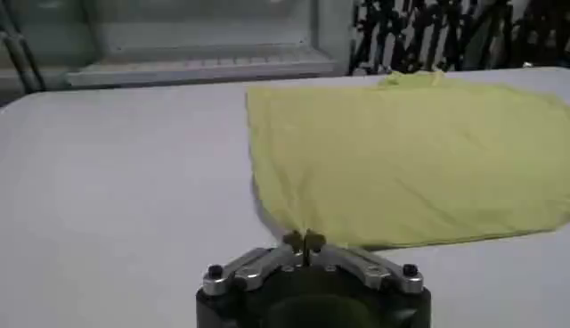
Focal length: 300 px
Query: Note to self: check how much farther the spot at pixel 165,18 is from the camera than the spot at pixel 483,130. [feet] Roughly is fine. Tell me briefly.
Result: Around 3 ft deeper.
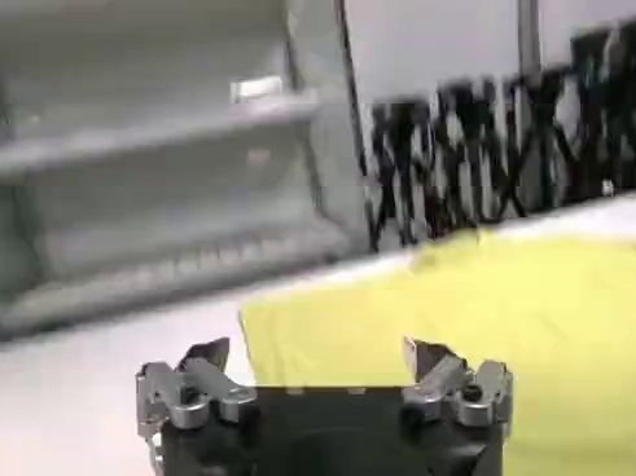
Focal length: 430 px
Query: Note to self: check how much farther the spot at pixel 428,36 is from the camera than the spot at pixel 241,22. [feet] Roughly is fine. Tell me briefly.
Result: Around 1 ft deeper.
